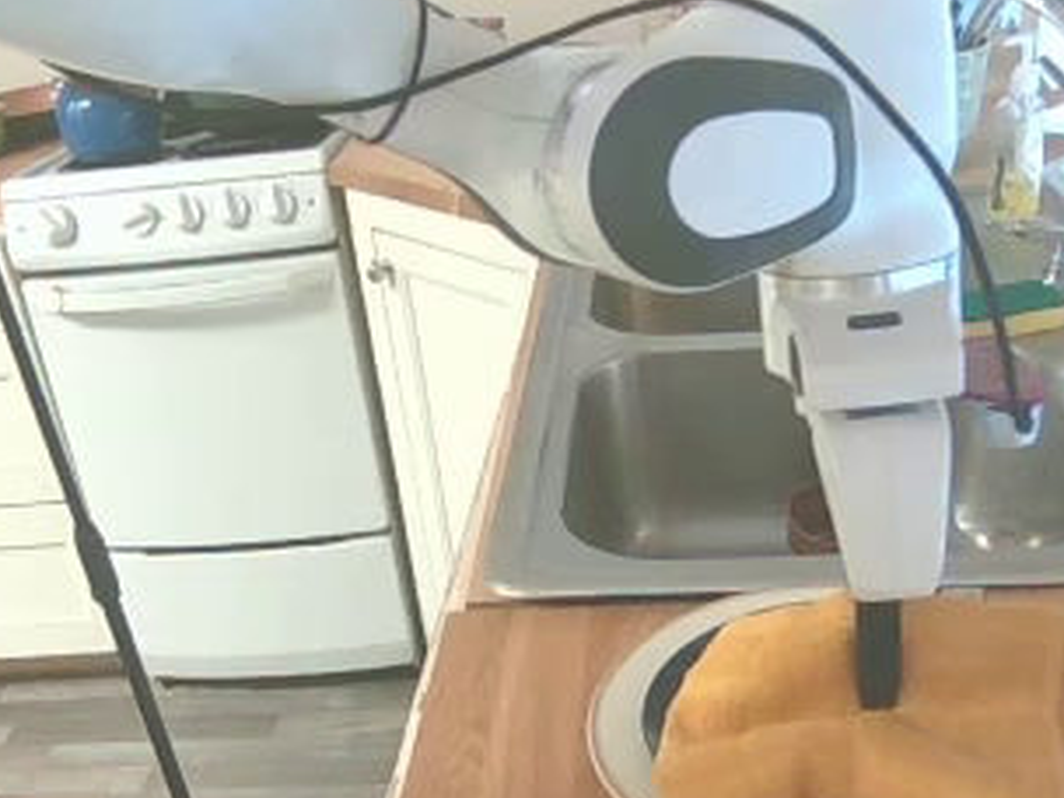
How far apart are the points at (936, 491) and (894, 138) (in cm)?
14.1
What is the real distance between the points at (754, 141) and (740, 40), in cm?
4.3
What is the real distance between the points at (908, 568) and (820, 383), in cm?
8.3
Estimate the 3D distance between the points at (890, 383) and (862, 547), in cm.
6.7
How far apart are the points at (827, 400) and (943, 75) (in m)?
0.137
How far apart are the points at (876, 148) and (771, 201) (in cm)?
5.8
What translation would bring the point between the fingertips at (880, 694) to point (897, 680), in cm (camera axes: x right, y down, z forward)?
0.5, -0.8, -1.5
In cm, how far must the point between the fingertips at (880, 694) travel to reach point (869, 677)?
1.9
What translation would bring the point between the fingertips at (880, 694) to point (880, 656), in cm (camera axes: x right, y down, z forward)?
-0.5, -2.0, -2.2
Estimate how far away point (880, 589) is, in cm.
56.4
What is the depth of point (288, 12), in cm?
51.1
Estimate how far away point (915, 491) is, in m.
0.545
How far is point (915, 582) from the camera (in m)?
0.558
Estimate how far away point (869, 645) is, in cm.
66.6
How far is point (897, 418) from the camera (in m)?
0.549
